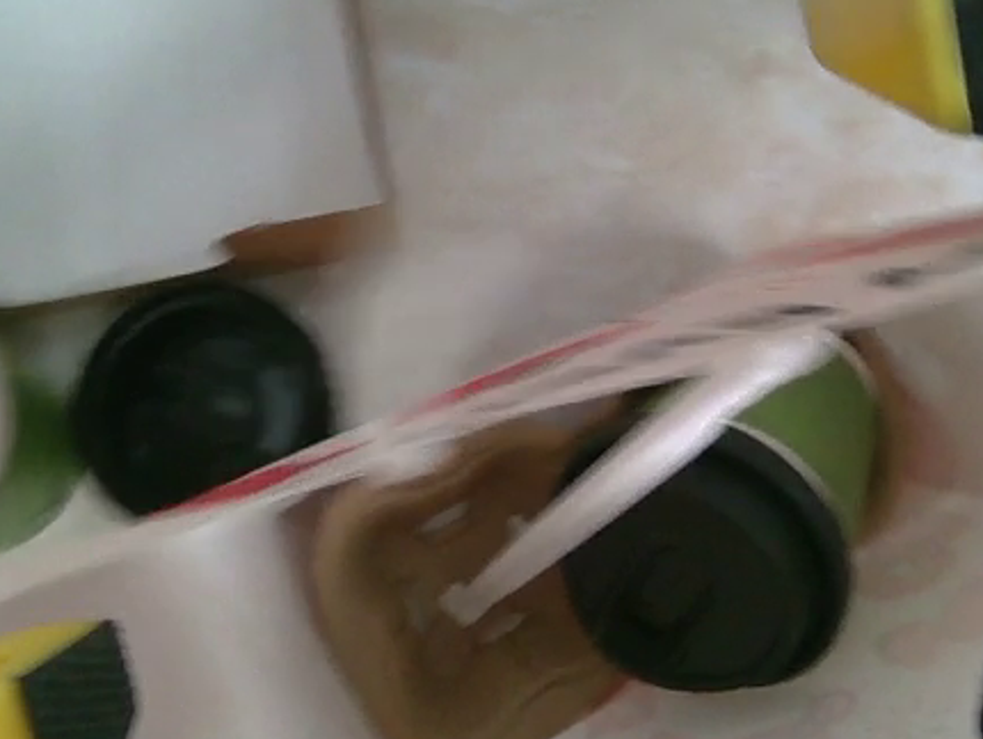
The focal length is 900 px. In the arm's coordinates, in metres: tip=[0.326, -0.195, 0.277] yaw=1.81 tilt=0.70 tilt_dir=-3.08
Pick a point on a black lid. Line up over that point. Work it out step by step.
Black lid: at (202, 390)
Where the gripper would land: (454, 589)
Gap right in the image ≈ -0.095 m
Gap up in the image ≈ 0.071 m
Image right, in the arm's axes = (cos(yaw), sin(yaw)) = (cos(1.81), sin(1.81)) = (-0.237, 0.972)
Image up, in the arm's axes = (-sin(yaw), cos(yaw)) = (-0.972, -0.237)
Move = gap right × image right + gap up × image up = -0.095 × (-0.237, 0.972) + 0.071 × (-0.972, -0.237) = (-0.046, -0.109) m
Target = tip + move = (0.326, -0.195) + (-0.046, -0.109) = (0.280, -0.304) m
Length of the move = √((-0.046)² + (-0.109)²) = 0.118 m
Lined up to begin with (within 0.02 m)? 0.118 ≥ 0.02, so no
